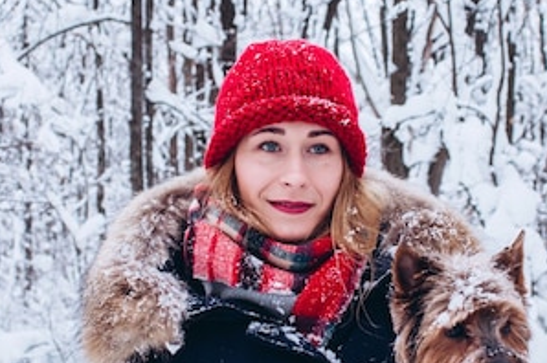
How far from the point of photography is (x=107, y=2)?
13369mm

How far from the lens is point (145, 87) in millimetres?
8630

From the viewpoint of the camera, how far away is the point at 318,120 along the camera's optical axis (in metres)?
2.10

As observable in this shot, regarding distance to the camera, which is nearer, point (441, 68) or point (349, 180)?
point (349, 180)

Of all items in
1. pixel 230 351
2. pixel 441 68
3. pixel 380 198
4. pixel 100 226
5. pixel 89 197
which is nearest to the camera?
pixel 230 351

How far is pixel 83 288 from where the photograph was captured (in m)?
2.11

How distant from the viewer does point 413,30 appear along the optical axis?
26.6 ft

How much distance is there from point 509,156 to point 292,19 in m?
4.73

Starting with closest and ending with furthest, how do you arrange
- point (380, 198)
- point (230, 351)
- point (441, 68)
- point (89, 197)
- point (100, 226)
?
point (230, 351)
point (380, 198)
point (441, 68)
point (100, 226)
point (89, 197)

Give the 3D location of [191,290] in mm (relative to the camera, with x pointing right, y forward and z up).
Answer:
(-217, 2029, -292)

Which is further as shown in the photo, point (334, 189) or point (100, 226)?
point (100, 226)

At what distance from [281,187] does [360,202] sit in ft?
0.83

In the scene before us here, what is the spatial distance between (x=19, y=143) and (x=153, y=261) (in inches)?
146

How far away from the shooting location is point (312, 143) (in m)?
2.13

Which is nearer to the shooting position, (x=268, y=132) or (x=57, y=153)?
(x=268, y=132)

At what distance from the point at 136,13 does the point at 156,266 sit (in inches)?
260

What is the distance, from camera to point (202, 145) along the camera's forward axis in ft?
32.1

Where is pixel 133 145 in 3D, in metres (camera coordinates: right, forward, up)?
(-1.53, 8.40, 0.38)

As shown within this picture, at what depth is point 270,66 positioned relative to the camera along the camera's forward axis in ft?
7.14

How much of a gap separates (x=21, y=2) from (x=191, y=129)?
91.1 inches

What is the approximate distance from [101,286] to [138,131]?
6.47 metres

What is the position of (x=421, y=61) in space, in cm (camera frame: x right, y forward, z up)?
(140, 728, 113)

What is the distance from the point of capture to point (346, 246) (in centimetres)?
208
